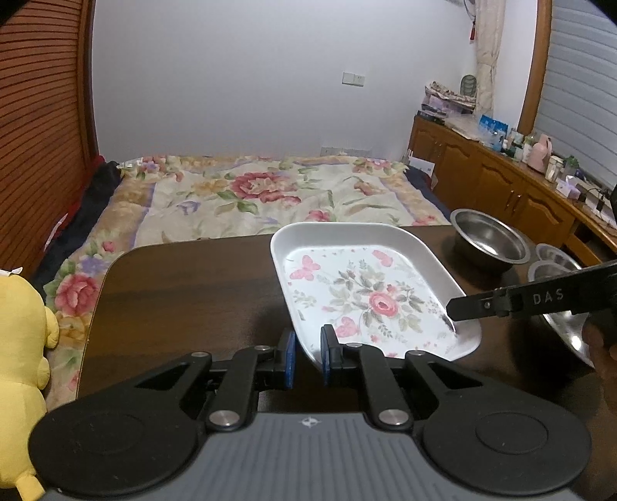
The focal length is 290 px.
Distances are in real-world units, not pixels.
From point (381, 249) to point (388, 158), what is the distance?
223.0 centimetres

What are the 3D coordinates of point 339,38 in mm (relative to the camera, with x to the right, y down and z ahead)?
(189, -1580, 1511)

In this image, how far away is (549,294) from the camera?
0.544 ft

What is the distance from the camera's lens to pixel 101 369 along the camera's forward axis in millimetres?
174

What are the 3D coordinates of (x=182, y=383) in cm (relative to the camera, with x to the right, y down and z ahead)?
(-3.8, 3.4, 7.2)

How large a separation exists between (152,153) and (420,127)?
6.674ft

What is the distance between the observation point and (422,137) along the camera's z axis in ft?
6.457

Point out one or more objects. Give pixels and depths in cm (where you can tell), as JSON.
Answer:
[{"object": "floral quilt", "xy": [262, 193], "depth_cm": 102.3}, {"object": "yellow plush toy", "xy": [19, 347]}, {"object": "white square plate", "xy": [370, 293], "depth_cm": 21.9}, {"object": "steel bowl", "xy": [489, 239], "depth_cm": 38.1}, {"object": "dark wooden table", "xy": [185, 284], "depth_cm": 26.2}]

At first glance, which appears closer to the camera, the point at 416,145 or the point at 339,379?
the point at 339,379

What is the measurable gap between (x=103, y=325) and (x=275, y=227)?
0.663 m

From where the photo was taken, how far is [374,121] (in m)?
1.992

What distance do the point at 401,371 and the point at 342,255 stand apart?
160mm

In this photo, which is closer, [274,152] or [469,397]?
[469,397]

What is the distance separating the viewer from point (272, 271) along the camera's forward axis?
0.966ft

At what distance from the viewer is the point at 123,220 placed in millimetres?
733

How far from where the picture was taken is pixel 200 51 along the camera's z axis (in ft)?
4.427

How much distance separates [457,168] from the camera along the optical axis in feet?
5.478

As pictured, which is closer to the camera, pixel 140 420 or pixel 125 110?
pixel 140 420
